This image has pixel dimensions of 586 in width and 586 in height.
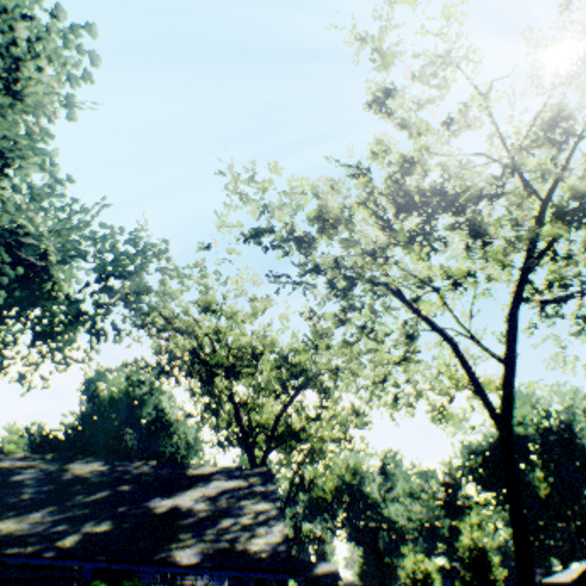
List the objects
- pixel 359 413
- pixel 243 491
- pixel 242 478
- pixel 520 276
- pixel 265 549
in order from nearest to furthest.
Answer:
pixel 265 549 < pixel 243 491 < pixel 242 478 < pixel 520 276 < pixel 359 413

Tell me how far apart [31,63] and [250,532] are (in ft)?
42.6

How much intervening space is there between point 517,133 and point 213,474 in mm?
18223

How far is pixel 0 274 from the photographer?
2022cm

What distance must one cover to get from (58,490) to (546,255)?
68.6 feet

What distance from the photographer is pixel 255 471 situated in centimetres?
1379

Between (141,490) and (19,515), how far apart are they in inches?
104

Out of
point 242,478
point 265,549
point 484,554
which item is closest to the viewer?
point 265,549

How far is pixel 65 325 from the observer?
70.1 feet

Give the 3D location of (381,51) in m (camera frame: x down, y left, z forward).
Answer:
(-8.72, -3.06, 19.39)

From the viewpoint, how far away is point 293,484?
5233cm

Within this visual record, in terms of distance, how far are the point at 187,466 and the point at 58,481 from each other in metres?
3.29

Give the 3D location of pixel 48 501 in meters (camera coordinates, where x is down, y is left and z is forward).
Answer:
(3.88, 4.62, 10.02)

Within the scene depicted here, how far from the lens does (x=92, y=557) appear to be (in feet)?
25.6

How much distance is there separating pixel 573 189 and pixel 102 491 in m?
20.1

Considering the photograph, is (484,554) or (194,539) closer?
(194,539)

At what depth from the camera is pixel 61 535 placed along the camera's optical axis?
27.8 ft

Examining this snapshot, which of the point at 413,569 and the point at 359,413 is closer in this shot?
the point at 413,569

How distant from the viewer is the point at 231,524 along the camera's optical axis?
9.79 m

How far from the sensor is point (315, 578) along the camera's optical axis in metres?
75.2

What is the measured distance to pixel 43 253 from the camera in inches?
780

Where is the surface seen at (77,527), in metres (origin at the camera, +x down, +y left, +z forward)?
(3.83, 3.60, 8.91)

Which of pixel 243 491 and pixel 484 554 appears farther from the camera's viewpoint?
pixel 484 554
